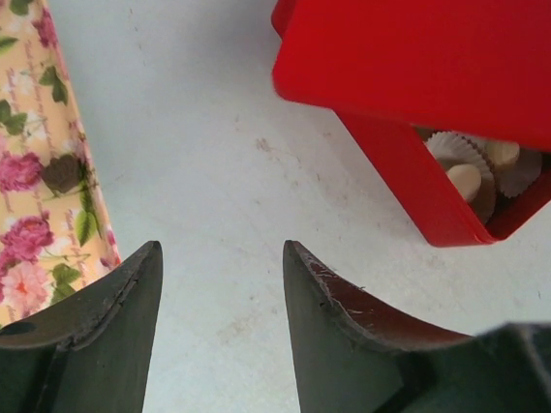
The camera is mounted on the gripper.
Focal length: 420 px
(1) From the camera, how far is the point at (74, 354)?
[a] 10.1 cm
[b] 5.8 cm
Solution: [b]
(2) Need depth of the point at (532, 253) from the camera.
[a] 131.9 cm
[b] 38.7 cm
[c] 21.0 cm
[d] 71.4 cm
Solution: [b]
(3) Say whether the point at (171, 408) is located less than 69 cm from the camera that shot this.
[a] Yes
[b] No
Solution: [a]
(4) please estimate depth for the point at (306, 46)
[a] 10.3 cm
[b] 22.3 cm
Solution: [b]
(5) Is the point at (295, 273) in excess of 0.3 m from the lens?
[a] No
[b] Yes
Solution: [a]
